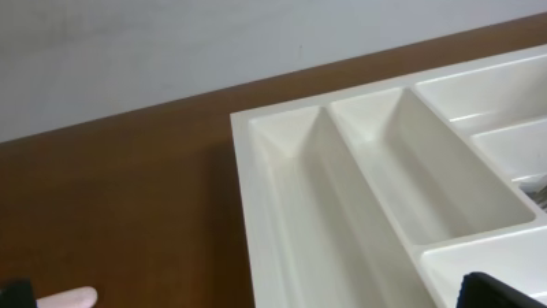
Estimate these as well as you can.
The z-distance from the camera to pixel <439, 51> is 59.9 centimeters.
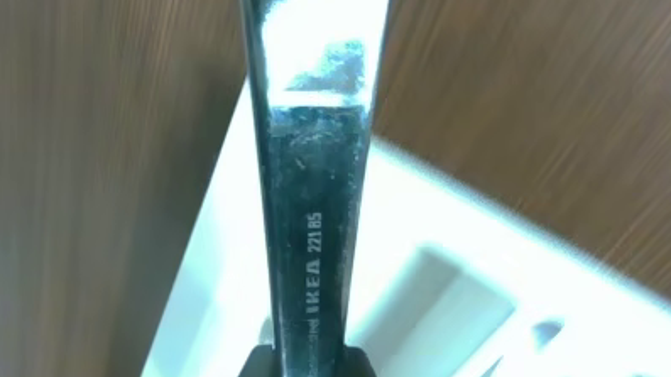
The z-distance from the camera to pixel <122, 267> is 32.6 centimeters.
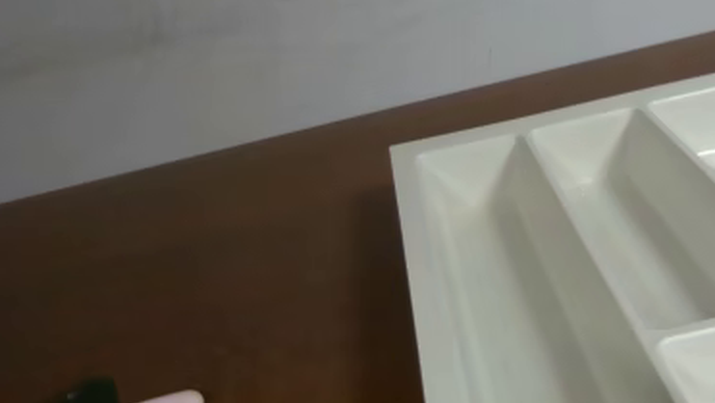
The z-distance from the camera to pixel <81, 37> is 59.0 centimeters.
